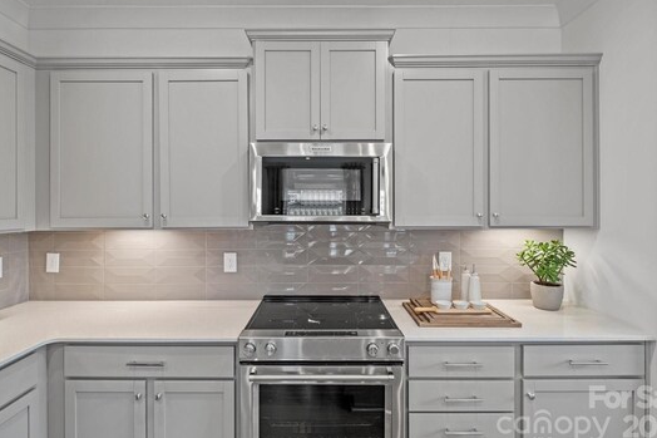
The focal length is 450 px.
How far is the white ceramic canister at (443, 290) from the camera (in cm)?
255.1
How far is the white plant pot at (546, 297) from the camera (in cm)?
245.3
